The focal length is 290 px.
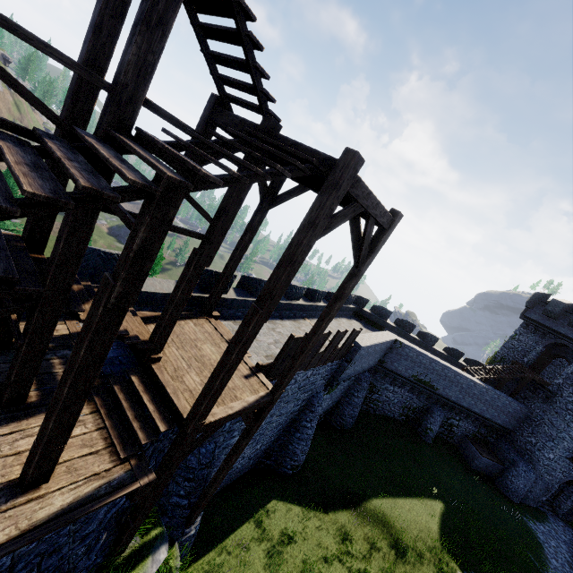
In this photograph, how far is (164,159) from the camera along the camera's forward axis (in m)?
3.68

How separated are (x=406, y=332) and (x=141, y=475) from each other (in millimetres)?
26481

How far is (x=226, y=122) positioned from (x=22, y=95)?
3.64 metres

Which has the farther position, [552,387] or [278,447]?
[552,387]

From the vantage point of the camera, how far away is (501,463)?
85.7ft

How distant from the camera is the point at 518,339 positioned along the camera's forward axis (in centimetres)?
3084

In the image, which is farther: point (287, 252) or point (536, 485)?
point (536, 485)

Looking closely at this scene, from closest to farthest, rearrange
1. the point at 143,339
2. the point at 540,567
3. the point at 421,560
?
the point at 143,339 < the point at 421,560 < the point at 540,567

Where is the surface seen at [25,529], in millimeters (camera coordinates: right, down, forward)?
(-3578, 3332, 3928)

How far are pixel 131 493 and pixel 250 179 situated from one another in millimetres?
5890

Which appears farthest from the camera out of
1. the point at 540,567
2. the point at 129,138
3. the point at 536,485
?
the point at 536,485

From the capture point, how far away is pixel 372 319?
26547mm

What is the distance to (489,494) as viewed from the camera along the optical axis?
75.7 ft

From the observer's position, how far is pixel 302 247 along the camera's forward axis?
475cm

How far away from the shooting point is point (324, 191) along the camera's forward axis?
4.59 metres

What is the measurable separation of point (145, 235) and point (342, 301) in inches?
211

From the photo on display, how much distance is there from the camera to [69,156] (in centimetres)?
305

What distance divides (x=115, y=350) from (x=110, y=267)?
2.30 metres

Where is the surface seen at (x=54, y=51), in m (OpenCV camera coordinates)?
(-2.54, -2.57, 3.13)

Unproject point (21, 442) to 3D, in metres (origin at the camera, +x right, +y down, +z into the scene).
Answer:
(-4.40, 2.59, 4.75)

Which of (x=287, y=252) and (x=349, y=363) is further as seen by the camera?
(x=349, y=363)

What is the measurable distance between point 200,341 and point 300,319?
31.5ft

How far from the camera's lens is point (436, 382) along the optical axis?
24.6 meters
